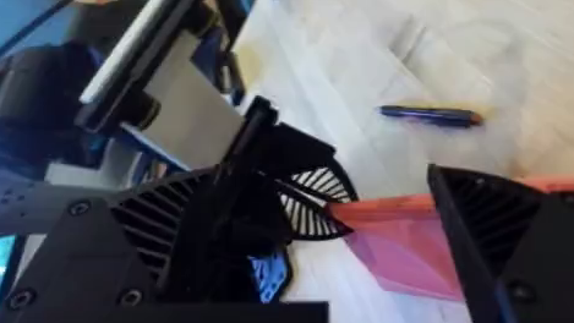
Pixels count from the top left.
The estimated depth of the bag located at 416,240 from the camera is 12.0 inches.
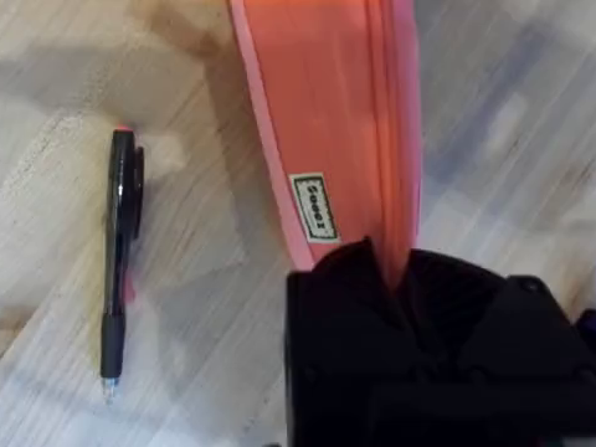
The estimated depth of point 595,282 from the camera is 13.8 inches.
